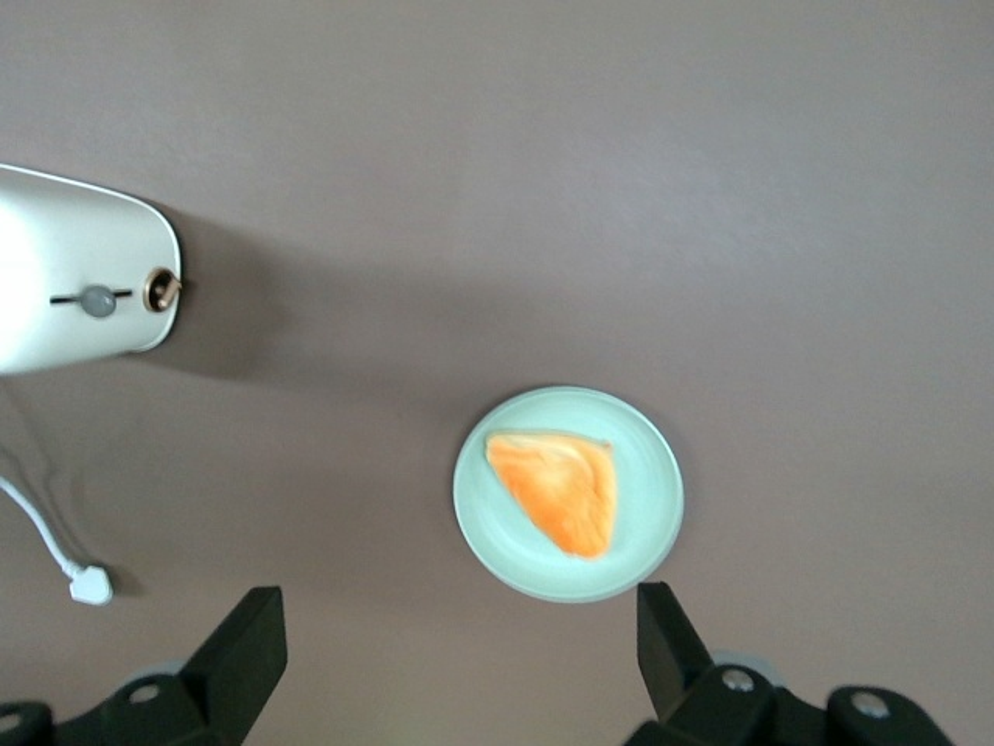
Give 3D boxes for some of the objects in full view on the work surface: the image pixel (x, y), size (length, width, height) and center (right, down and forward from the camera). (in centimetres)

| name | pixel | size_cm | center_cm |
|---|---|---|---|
| light green plate | [493, 524] | [19.9, 19.9, 1.6] | [6.4, 11.2, 54.3] |

